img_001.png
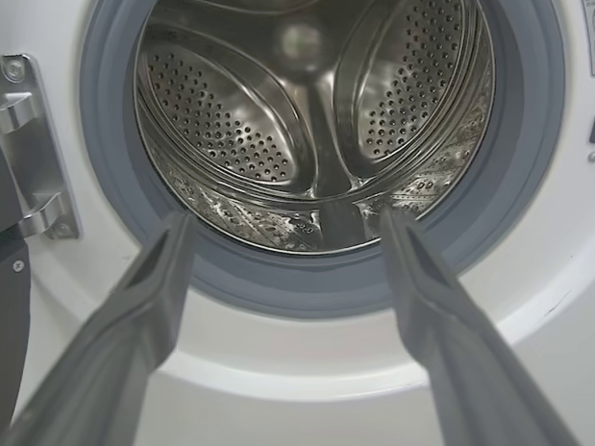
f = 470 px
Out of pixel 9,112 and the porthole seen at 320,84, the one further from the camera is the porthole seen at 320,84.
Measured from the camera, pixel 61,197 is 35.3 cm away.
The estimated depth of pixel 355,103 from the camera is 71.3 cm.
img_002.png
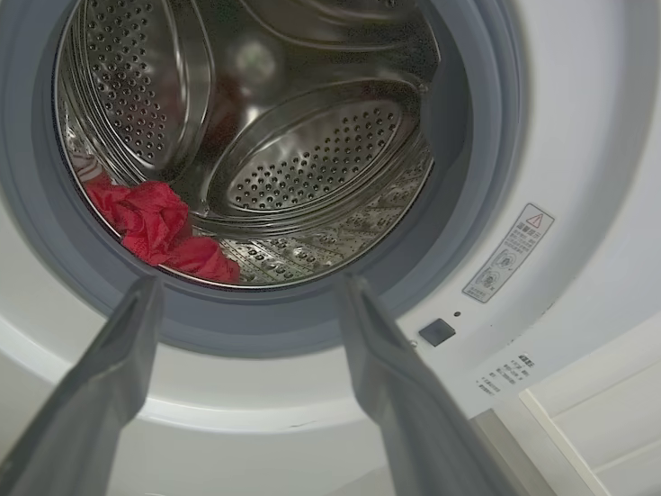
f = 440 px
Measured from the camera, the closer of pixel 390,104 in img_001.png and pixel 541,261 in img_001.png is pixel 541,261 in img_001.png.
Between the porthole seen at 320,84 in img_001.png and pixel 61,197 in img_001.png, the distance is 44.2 cm.
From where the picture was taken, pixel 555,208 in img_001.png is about 37.0 cm away.
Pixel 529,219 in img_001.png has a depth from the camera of 37.6 cm.
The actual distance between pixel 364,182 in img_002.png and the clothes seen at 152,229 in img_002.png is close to 41.2 cm.
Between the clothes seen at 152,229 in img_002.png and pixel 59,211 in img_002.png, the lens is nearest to pixel 59,211 in img_002.png.
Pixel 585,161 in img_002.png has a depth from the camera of 31.1 cm.
